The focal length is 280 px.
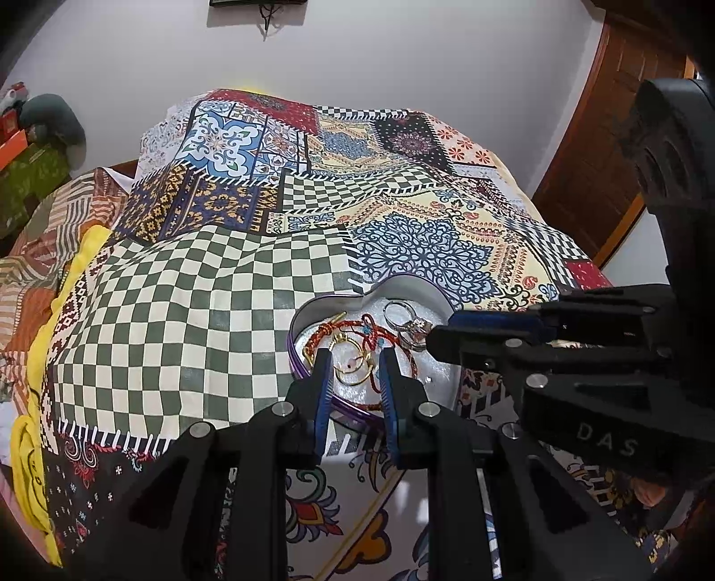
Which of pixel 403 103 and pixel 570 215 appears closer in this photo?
pixel 403 103

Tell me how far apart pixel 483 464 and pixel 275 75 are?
133.8 cm

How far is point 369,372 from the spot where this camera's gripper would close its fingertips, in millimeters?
15

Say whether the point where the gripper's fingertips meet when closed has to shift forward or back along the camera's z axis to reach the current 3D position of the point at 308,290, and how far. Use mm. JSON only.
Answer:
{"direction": "forward", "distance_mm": 62}

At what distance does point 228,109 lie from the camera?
0.345 m

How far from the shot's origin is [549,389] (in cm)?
6.0

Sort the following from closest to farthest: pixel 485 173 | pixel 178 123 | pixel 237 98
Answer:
pixel 178 123
pixel 237 98
pixel 485 173

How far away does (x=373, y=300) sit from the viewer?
0.548 feet

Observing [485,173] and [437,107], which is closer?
[485,173]

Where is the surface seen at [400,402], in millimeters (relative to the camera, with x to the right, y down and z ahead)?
(14, 38, 84)

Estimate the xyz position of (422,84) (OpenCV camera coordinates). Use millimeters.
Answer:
(323, -1027, 1081)

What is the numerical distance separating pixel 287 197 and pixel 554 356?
328 mm

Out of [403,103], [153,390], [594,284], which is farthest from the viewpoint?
[403,103]

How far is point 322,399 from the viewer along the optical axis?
86 mm

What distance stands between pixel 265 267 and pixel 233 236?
0.061m

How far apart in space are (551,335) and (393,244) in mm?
149

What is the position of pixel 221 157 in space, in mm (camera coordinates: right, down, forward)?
(-190, -181, 316)

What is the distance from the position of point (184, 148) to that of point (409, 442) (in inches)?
15.33

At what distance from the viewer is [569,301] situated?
106 mm

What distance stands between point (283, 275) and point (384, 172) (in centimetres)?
26.8

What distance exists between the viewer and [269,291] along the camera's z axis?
0.181 metres

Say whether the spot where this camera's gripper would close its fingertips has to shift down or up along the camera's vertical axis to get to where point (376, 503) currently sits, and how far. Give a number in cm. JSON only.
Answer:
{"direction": "down", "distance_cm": 7.6}

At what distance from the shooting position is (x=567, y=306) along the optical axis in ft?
0.336

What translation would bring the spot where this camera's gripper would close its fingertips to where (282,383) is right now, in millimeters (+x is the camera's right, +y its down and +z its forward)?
(-44, 21, 19)

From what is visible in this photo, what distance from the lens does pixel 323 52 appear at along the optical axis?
86.2 centimetres

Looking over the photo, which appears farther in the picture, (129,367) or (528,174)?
(528,174)

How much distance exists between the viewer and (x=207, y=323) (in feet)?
0.507
